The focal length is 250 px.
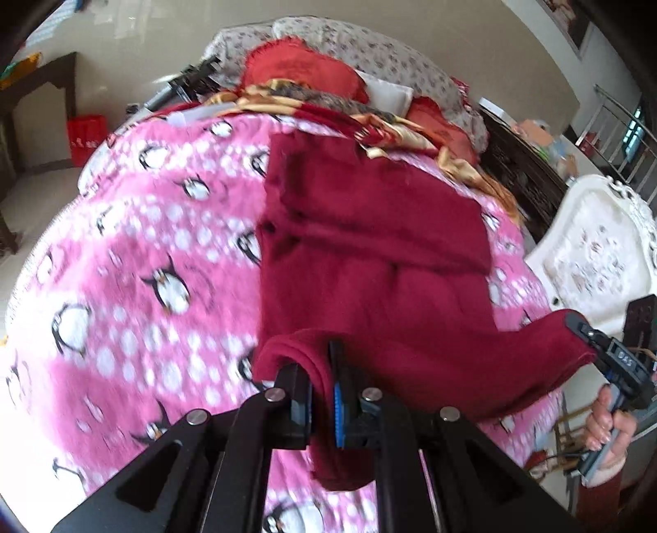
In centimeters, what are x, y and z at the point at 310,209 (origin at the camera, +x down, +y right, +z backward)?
(-8.5, -0.9, -29.2)

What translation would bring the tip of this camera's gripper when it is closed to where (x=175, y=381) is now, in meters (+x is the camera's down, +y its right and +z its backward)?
(0.048, -0.116, -0.040)

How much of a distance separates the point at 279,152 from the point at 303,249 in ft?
0.472

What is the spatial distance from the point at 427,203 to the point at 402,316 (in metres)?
0.206

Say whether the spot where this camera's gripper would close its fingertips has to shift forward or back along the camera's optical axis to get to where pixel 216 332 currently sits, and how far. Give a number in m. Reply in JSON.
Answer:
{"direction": "forward", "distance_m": 0.076}

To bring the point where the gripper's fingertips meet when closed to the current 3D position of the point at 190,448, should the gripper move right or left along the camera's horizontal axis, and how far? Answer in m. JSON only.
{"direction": "left", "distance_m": 0.035}

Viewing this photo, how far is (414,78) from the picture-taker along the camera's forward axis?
728 millimetres

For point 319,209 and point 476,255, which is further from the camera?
point 476,255

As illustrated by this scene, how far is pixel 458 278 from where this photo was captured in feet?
1.094

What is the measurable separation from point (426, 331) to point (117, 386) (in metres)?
0.312

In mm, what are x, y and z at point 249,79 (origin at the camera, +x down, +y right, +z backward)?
(-649, -219, -600)

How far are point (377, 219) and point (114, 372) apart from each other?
1.104 ft

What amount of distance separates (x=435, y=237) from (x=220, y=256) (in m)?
0.282

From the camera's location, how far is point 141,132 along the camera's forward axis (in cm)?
28.3

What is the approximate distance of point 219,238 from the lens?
0.841 feet

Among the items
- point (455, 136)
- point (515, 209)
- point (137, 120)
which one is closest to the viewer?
point (137, 120)

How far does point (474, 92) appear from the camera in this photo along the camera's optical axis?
978 millimetres

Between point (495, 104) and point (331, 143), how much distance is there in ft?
5.233

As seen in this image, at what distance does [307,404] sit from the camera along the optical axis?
0.078 metres

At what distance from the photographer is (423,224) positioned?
331 millimetres

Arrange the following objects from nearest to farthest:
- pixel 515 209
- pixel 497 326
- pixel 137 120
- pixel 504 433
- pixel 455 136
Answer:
pixel 504 433 → pixel 497 326 → pixel 137 120 → pixel 515 209 → pixel 455 136

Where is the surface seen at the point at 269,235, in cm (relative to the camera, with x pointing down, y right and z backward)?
(-4.8, -5.2, -26.6)

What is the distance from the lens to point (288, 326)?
0.225m

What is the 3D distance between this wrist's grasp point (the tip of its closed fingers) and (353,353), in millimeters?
21

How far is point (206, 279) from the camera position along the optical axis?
0.751 ft

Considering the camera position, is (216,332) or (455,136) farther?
(455,136)

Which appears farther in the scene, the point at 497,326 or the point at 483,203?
the point at 483,203
